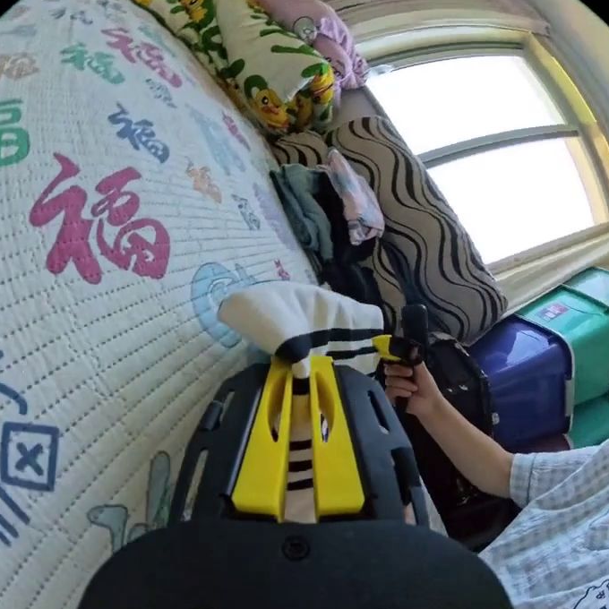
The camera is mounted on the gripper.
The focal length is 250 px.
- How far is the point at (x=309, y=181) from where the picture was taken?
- 26.3 inches.
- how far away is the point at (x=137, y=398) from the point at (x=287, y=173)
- 26.7 inches.
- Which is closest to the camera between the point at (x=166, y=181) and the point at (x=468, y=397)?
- The point at (x=166, y=181).
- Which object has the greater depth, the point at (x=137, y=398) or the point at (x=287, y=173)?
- The point at (x=287, y=173).
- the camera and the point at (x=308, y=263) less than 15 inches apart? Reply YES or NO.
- NO.
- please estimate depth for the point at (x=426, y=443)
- 23.0 inches.
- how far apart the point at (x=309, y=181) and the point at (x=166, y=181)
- 20.5 inches.
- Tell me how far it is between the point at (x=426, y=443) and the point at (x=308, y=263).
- 23.0 inches.
